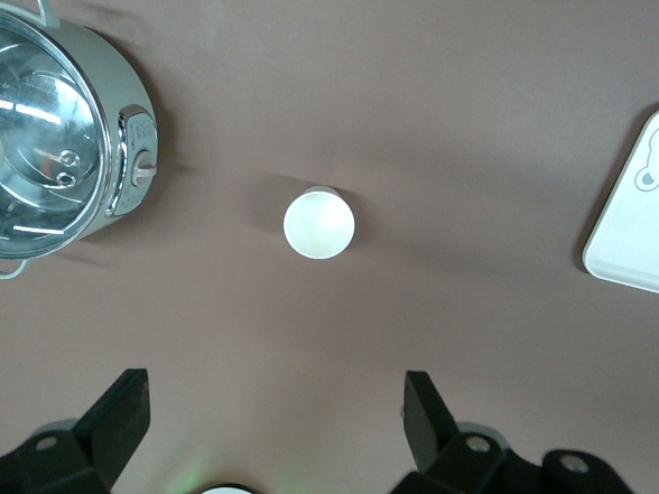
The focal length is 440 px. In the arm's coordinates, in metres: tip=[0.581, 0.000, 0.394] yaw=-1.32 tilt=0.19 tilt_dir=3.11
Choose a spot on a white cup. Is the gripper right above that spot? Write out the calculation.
White cup: at (318, 224)
Going straight down, the gripper lands at: (309, 208)
Error right in the image ≈ 0.010 m
Error up in the image ≈ -0.019 m
Image right, in the arm's axes = (cos(yaw), sin(yaw)) = (cos(-1.32), sin(-1.32)) = (0.248, -0.969)
Image up, in the arm's axes = (-sin(yaw), cos(yaw)) = (0.969, 0.248)
Move = error right × image right + error up × image up = 0.010 × (0.248, -0.969) + (-0.019) × (0.969, 0.248) = (-0.016, -0.014) m
Target = tip + move = (0.581, 0.000) + (-0.016, -0.014) = (0.565, -0.014) m
Distance to move = √((-0.016)² + (-0.014)²) = 0.021 m
Lined up (within 0.02 m)? 0.021 ≥ 0.02, so no
